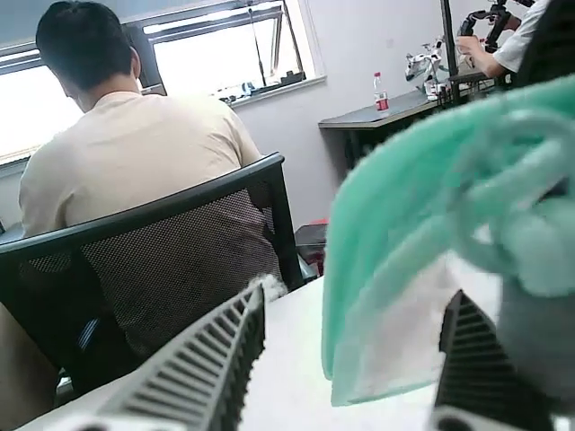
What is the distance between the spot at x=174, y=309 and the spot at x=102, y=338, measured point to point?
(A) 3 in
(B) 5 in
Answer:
B
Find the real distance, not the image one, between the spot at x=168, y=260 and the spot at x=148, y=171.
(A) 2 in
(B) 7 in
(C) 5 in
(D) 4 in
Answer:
B
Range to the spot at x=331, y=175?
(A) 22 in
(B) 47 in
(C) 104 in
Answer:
C
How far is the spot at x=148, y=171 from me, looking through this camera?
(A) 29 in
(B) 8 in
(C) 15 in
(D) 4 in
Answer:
A
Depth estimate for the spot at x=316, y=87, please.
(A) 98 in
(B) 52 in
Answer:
A
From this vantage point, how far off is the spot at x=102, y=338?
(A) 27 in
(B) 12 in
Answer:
A
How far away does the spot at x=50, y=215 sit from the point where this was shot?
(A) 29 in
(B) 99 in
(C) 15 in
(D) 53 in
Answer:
A
